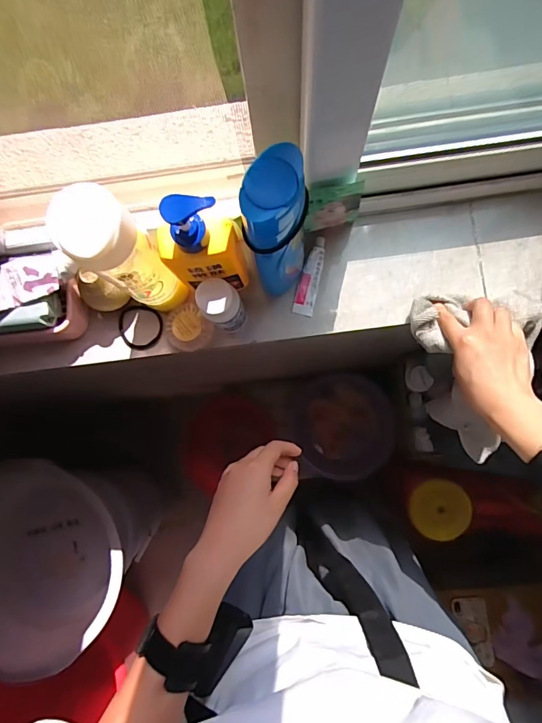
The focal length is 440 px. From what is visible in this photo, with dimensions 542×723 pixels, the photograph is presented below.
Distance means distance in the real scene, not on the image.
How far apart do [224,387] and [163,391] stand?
170 millimetres

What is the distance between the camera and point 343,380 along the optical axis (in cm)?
106.2

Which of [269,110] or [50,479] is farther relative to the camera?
[50,479]

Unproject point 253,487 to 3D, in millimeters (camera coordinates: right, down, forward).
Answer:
(-16, 115, 398)

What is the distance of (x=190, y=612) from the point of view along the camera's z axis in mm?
349

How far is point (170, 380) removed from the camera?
1169mm

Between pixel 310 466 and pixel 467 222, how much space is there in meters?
0.731

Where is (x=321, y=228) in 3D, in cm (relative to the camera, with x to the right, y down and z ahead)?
(5.8, -15.1, 49.6)

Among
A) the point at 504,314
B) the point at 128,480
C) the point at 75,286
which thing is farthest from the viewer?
the point at 128,480

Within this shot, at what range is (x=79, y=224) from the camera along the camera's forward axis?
1.051ft

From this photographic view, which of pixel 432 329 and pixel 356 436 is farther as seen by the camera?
pixel 356 436

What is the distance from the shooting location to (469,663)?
0.429 meters

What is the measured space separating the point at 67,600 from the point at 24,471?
296 millimetres

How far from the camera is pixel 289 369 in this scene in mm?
1096

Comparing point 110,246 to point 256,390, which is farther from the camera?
point 256,390

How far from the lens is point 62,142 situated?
59.9 centimetres

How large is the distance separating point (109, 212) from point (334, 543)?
0.609 metres

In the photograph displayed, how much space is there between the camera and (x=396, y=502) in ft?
3.366

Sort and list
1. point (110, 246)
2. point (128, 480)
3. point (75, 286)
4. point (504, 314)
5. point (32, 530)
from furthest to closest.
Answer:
point (128, 480) > point (32, 530) > point (75, 286) > point (504, 314) > point (110, 246)

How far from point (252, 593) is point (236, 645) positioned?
172mm

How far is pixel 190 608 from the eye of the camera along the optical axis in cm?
35.0

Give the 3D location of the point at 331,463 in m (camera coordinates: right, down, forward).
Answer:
(0.150, 0.253, 1.079)

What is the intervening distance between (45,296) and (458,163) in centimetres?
48.6
